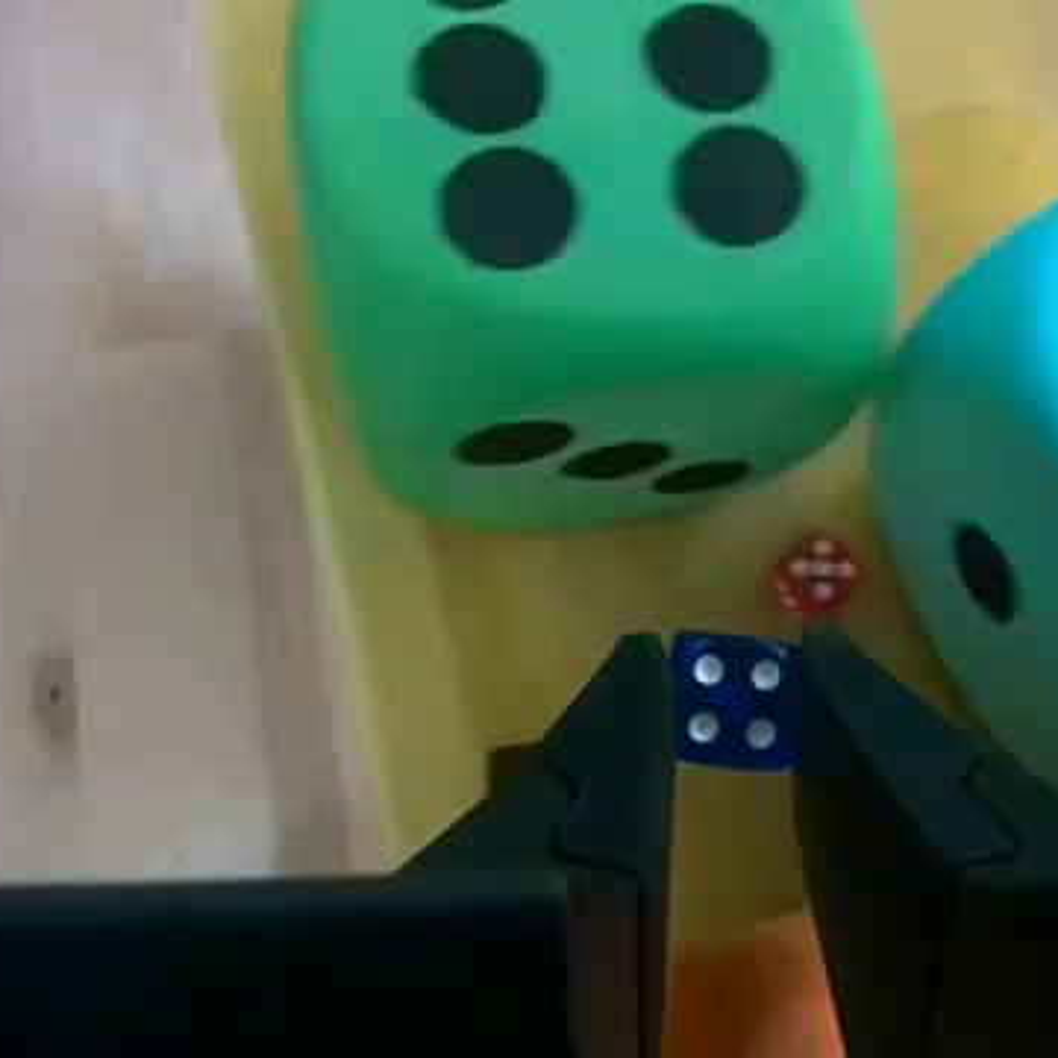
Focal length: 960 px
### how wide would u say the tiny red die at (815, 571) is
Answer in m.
I'd say 0.017 m.

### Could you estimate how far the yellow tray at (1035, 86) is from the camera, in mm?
Its depth is about 228 mm.

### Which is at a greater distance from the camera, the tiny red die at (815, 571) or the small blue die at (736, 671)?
The tiny red die lies farther out.

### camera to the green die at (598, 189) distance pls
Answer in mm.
Roughly 117 mm.

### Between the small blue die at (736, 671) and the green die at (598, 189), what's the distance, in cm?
Roughly 6.0 cm.

